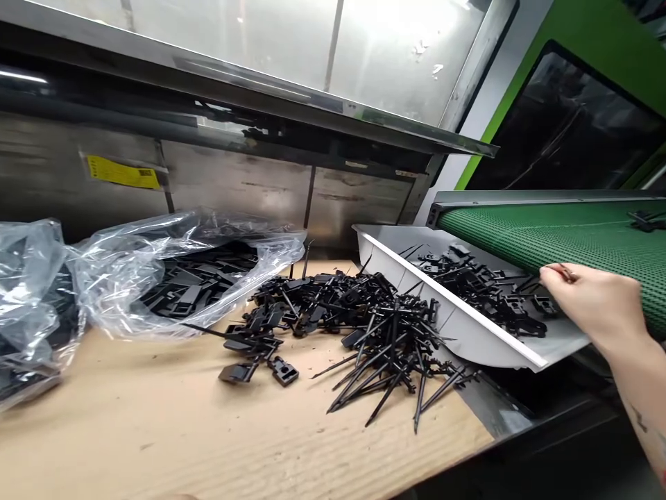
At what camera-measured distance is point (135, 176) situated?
42.6cm

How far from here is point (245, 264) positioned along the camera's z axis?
44.9 centimetres

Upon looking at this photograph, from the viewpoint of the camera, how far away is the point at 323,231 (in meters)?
0.752

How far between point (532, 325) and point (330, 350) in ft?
1.160

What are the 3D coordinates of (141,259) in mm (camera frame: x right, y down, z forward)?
(-248, 16, 325)

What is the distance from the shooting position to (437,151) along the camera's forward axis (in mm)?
507

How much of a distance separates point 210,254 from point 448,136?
520 millimetres

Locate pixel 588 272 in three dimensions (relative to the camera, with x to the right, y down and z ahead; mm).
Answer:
(250, 30, 184)

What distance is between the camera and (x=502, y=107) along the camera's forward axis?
1.772 ft

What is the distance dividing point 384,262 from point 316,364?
0.259 metres

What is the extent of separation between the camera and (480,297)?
326 mm

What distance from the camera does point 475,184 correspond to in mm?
1950

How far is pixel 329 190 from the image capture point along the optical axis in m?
0.521

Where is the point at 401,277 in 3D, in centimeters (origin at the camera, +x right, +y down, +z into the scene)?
(12.9, 6.8, 40.1)

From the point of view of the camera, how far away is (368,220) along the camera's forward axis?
61.8cm
